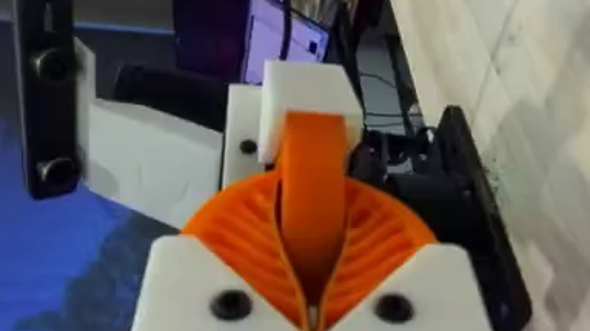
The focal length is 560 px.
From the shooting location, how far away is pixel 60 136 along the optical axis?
0.313m

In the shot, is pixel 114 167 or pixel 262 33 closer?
pixel 114 167

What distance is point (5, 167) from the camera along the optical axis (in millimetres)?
2423

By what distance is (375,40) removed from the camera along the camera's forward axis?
296.6 cm

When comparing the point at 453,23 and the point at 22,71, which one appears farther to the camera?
the point at 453,23

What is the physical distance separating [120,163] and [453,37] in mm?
325

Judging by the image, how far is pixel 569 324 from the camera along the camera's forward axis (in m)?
0.308

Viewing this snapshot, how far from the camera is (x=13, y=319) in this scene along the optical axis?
205.5 cm

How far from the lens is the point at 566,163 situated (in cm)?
32.0

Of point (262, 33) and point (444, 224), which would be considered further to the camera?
point (262, 33)

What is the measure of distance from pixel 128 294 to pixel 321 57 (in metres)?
1.551

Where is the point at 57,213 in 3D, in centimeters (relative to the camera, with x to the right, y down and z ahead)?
(-98.0, 19.7, 234.5)

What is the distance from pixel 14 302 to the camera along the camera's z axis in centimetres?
209.4

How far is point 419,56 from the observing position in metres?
0.589

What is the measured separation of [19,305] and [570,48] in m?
2.197

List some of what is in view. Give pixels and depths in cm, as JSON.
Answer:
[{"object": "orange wedge", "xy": [316, 191], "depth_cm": 14.1}]

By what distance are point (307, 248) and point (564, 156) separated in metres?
0.238

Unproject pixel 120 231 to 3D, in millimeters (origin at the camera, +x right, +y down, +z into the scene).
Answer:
(-722, 275, 2355)
